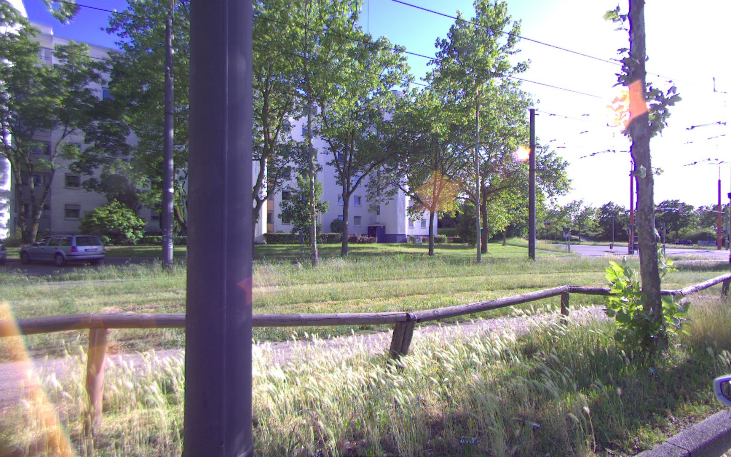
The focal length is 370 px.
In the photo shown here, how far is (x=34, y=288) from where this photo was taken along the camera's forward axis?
876cm

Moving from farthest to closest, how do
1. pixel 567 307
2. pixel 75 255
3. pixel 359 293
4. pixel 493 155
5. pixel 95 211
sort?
pixel 95 211, pixel 493 155, pixel 75 255, pixel 359 293, pixel 567 307

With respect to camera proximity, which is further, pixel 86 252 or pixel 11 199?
pixel 11 199

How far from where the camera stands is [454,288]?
920cm

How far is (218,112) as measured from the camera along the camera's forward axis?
182cm

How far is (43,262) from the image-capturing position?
1786cm

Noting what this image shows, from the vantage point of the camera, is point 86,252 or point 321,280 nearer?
point 321,280

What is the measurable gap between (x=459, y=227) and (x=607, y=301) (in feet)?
149

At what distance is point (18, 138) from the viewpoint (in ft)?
87.5

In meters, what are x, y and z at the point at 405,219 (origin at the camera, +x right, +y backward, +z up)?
(5.78, -58.24, 1.78)

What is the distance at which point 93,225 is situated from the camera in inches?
1408

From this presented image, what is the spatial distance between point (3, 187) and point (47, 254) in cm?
1848

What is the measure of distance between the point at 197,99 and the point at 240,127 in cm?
23

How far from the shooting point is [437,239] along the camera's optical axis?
55299 mm

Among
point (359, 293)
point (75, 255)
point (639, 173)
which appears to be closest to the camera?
point (639, 173)

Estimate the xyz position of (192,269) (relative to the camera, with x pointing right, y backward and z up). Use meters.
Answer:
(-5.93, -12.67, -1.24)

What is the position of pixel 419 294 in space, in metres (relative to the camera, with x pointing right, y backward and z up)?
(1.17, -8.51, -1.37)

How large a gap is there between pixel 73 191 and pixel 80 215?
4379 mm

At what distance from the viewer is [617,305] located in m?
4.61

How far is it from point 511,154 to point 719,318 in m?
27.0

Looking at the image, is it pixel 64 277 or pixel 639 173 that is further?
pixel 64 277

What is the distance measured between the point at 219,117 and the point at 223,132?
7 cm

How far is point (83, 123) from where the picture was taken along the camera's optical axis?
25.6m
